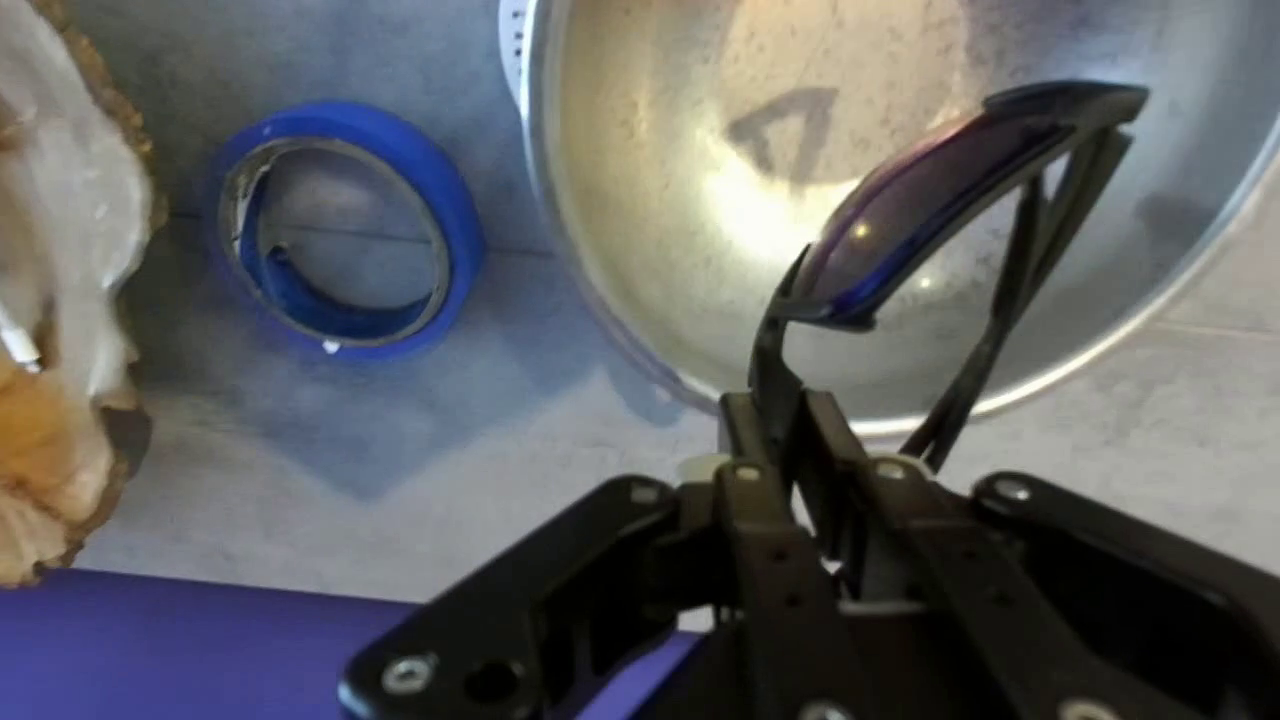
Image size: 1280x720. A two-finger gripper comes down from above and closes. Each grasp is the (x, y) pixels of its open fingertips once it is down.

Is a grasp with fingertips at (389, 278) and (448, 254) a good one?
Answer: No

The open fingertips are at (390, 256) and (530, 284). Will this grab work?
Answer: Yes

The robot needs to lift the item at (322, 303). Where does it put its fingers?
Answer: [[216, 112], [306, 187]]

